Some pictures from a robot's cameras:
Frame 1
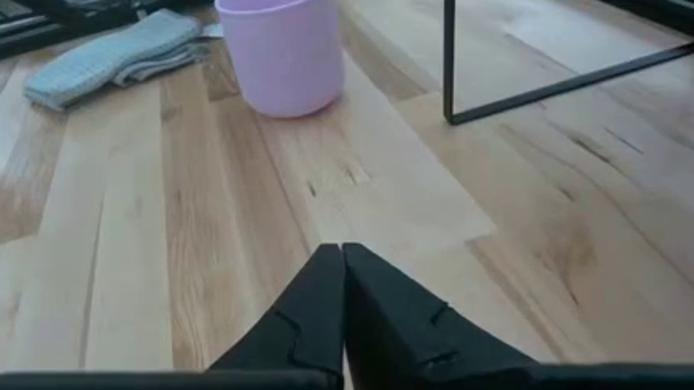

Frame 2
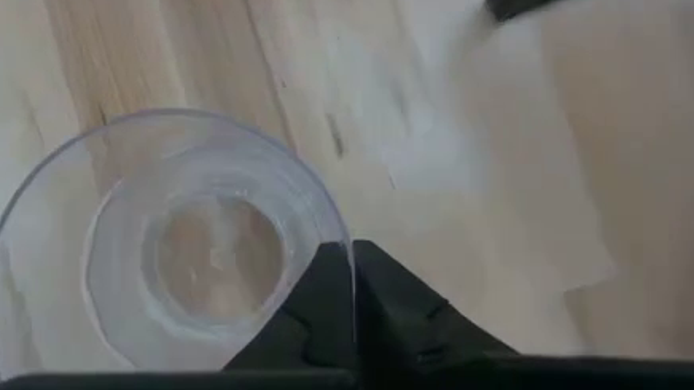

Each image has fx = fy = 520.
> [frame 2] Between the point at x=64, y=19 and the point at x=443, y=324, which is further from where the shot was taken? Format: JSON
{"value": "point at x=64, y=19"}
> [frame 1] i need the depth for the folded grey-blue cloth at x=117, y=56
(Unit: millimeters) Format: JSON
{"value_mm": 483}
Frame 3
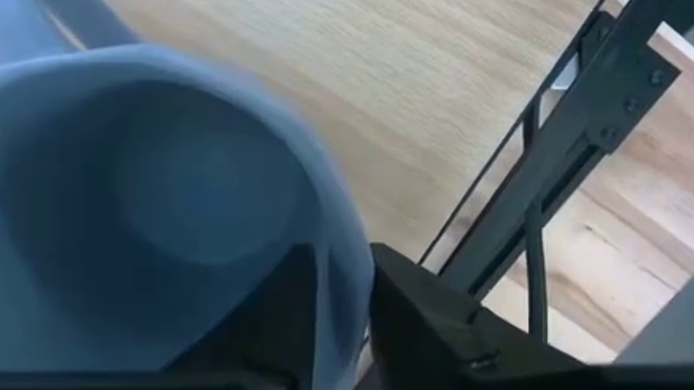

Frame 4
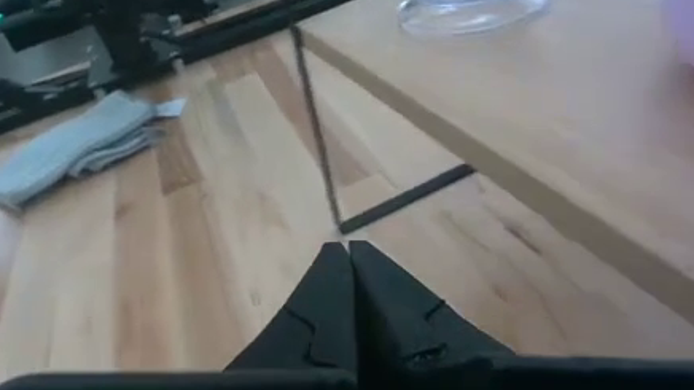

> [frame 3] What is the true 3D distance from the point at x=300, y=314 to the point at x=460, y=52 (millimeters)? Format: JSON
{"value_mm": 127}
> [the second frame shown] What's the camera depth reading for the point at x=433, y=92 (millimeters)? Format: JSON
{"value_mm": 192}
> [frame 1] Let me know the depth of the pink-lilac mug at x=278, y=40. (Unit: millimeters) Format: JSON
{"value_mm": 336}
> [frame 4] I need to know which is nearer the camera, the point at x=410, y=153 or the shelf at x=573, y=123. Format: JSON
{"value": "shelf at x=573, y=123"}
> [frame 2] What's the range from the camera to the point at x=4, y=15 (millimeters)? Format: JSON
{"value_mm": 187}
